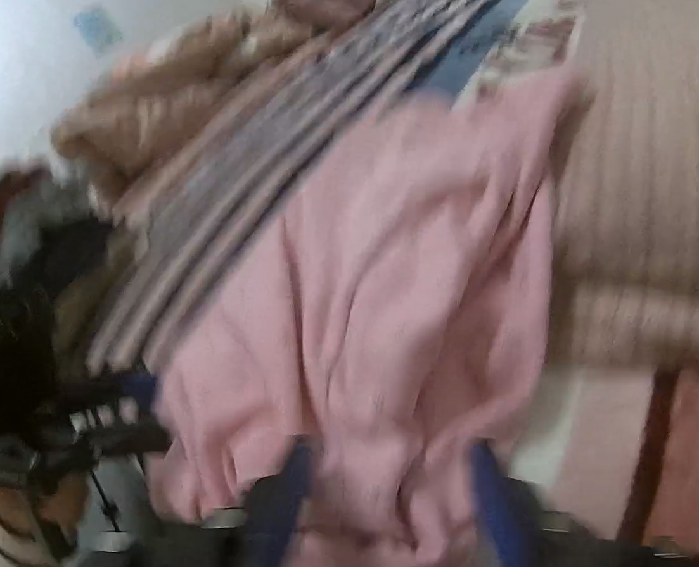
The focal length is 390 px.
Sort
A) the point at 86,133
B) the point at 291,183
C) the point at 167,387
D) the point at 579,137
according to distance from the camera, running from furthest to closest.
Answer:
the point at 86,133
the point at 291,183
the point at 167,387
the point at 579,137

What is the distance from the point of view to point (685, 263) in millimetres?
107

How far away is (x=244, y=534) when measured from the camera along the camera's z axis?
70 millimetres

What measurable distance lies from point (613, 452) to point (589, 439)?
0.012 metres

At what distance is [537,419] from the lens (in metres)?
0.136

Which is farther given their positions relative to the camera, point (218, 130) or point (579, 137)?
point (218, 130)

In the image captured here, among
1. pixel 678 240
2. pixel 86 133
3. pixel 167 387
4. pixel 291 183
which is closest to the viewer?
pixel 678 240

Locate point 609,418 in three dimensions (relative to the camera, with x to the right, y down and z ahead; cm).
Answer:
(10.0, 4.9, 12.0)

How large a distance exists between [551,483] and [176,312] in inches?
13.17

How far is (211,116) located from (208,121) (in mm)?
25

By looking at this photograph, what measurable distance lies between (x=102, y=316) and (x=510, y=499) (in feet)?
1.712

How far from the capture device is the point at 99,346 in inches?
15.83

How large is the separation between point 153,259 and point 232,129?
34.5 centimetres

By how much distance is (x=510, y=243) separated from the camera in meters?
0.153

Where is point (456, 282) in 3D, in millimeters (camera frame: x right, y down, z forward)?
(38, -1, 137)

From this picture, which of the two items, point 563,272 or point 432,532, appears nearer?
point 432,532

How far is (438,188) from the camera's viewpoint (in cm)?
16.3

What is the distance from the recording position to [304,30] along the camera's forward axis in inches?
38.08

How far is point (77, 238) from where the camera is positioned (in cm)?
44.5

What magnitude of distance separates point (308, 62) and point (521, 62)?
1.881ft

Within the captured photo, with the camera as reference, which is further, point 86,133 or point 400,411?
point 86,133

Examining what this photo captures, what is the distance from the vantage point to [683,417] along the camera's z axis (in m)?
0.103

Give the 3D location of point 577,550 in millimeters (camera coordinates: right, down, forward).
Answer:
(47, 54, 56)
